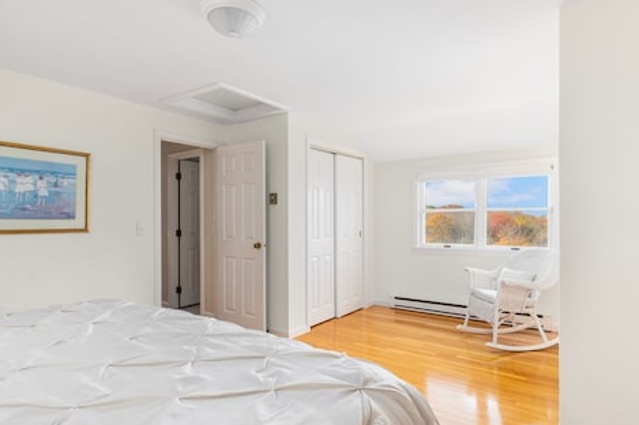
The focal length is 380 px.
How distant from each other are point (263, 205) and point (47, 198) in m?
1.80

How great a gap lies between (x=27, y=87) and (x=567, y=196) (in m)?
3.69

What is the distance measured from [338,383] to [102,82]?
3038 millimetres

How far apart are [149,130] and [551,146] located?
420cm

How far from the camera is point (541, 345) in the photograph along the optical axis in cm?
339

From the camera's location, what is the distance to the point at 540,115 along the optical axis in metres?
3.81

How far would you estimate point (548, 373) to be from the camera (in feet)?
9.46

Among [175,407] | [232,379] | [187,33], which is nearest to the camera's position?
[175,407]

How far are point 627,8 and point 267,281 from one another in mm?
3404

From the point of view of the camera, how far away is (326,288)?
448cm

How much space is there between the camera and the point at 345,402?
3.16 feet

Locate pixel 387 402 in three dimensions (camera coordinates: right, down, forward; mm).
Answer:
(188, 527, 1022)

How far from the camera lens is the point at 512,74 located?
9.39ft

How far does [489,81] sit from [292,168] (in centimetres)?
194

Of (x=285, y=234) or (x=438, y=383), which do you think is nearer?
(x=438, y=383)

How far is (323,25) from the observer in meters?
2.14

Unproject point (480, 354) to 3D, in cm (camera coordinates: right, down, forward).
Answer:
(143, 127, 329)

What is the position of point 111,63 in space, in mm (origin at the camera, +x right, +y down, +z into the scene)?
(-1457, -1038, 2653)

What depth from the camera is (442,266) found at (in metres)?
4.79

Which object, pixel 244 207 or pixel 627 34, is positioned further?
pixel 244 207

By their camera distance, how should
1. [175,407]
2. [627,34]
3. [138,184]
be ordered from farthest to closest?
[138,184] → [627,34] → [175,407]

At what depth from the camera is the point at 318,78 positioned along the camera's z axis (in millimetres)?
2947

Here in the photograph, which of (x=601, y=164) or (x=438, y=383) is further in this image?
(x=438, y=383)
